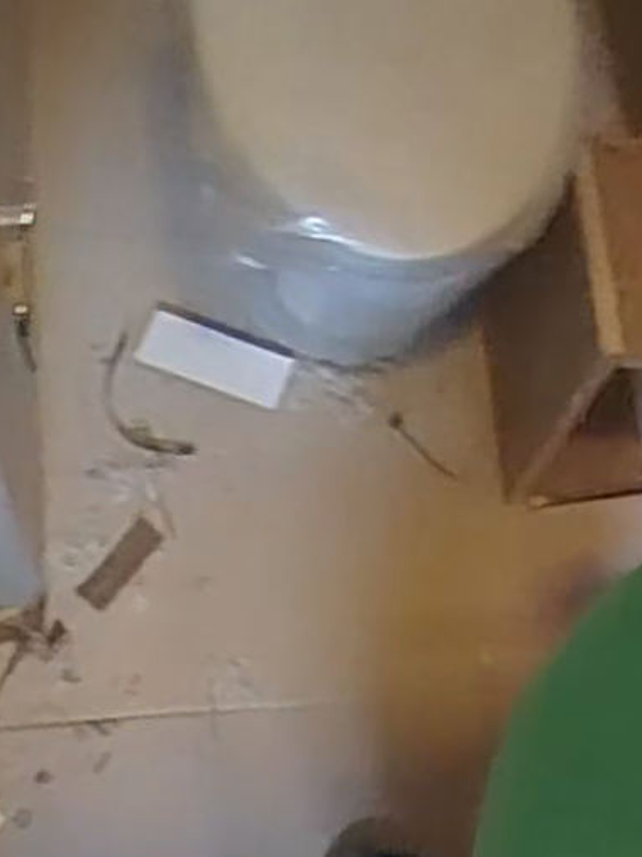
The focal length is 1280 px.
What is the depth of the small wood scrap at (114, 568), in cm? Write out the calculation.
Opposite edges: (154, 523), (87, 602)
Real size ~ 11.9 cm
Size in pixels = sqrt((154 - 87)**2 + (602 - 523)**2) = 104 px
Depth = focal length * real size / size in pixels = 1280 * 11.9 / 104 = 146.5 cm
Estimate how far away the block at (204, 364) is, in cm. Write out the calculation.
Opposite edges: (142, 331), (288, 385)
Real size ~ 18.8 cm
Size in pixels = sqrt((288 - 142)**2 + (385 - 331)**2) = 156 px
Depth = focal length * real size / size in pixels = 1280 * 18.8 / 156 = 154.3 cm
